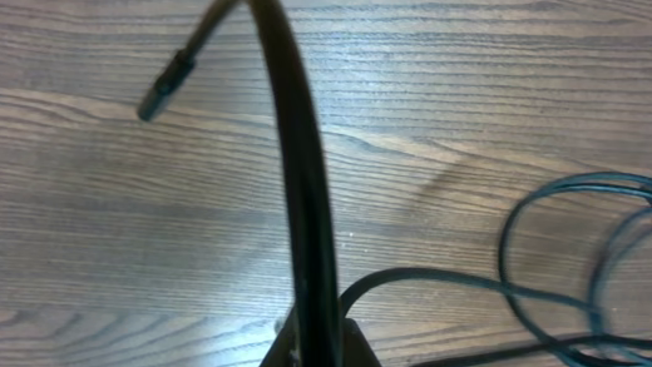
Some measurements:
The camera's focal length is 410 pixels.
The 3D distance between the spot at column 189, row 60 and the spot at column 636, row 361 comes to 52 cm.
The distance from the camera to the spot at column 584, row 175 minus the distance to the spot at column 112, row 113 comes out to 8 cm.
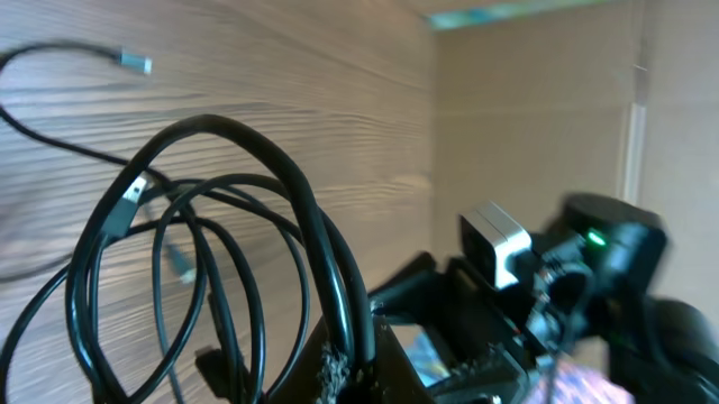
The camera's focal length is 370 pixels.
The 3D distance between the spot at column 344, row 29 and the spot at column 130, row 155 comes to 40 cm.
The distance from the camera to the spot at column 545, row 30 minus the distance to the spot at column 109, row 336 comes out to 49 cm.
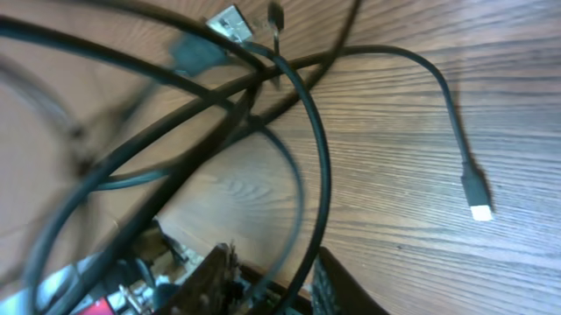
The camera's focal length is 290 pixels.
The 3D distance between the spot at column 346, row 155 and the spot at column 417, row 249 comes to 12 cm.
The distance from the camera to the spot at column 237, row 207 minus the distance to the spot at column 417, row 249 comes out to 22 cm.
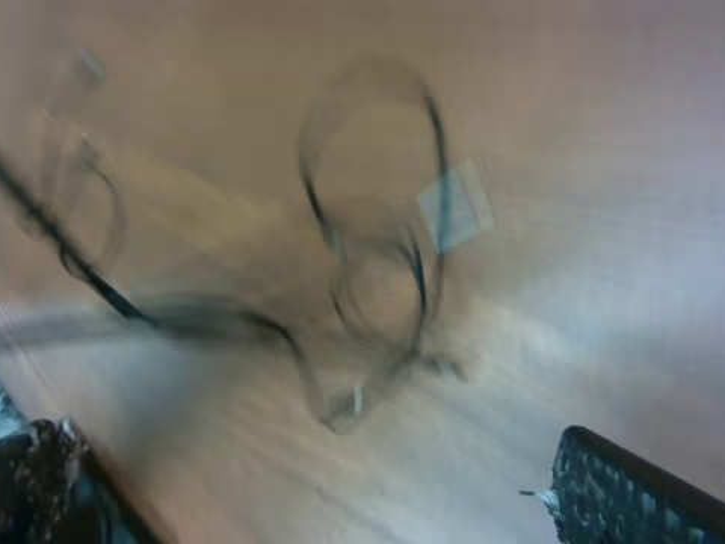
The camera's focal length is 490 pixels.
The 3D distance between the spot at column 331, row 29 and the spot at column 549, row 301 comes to 32 cm.
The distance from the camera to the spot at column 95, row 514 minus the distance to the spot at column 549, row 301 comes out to 16 cm.
